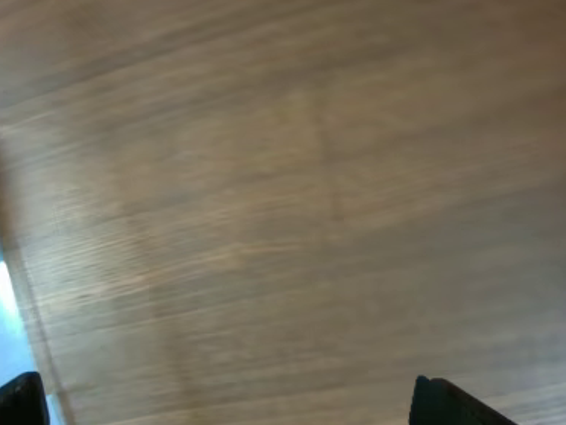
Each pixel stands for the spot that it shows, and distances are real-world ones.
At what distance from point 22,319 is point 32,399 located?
285 mm

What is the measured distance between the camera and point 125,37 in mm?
333

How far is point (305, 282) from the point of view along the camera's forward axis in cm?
31.7

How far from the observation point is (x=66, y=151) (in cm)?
33.3

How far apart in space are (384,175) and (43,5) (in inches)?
10.48

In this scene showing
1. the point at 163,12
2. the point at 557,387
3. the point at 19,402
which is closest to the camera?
the point at 19,402

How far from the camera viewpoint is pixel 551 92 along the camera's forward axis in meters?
0.31

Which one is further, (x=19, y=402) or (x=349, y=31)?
(x=349, y=31)

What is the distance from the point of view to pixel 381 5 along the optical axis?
319mm

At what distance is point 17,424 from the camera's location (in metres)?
0.08

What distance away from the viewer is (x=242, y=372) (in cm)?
31.8

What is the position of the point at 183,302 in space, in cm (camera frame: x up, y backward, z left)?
(-6.0, -32.3, 6.6)

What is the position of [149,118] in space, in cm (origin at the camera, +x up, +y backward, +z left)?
(6.4, -32.9, 9.1)

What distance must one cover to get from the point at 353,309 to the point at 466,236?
8.2 cm

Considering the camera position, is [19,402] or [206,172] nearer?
[19,402]

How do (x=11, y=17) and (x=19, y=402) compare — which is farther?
(x=11, y=17)

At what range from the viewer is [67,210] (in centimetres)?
33.1

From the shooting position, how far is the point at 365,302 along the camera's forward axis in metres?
0.31

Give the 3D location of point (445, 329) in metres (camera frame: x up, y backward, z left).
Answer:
(-0.072, -0.309, -0.098)

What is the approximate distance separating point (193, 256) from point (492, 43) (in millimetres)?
229

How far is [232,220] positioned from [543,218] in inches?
7.45

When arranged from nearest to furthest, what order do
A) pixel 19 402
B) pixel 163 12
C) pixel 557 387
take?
1. pixel 19 402
2. pixel 557 387
3. pixel 163 12

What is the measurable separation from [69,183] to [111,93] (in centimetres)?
6.9
